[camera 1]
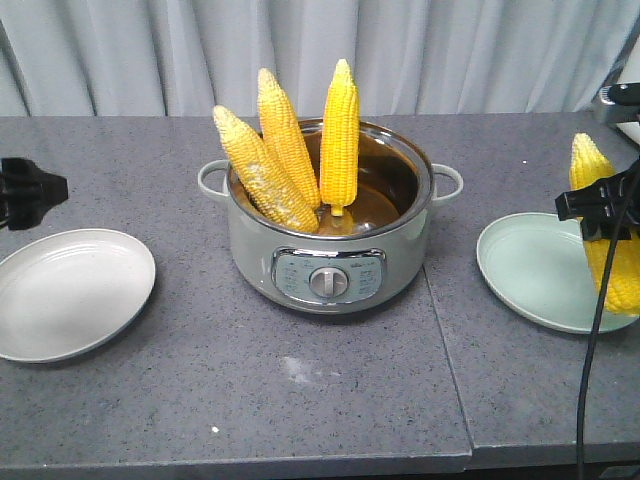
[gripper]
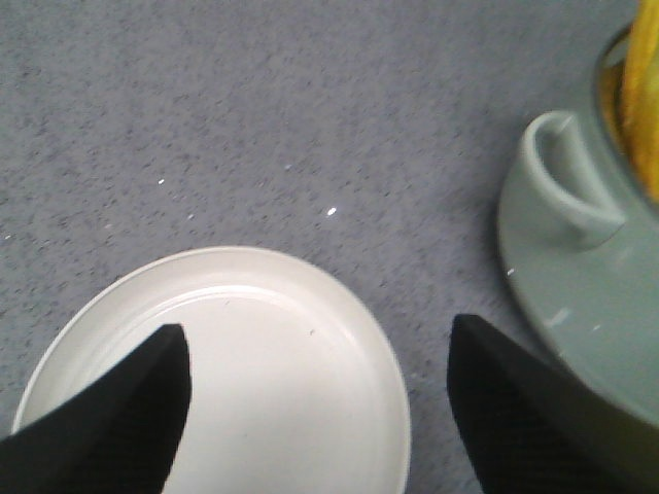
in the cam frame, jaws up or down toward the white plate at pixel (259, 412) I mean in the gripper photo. down
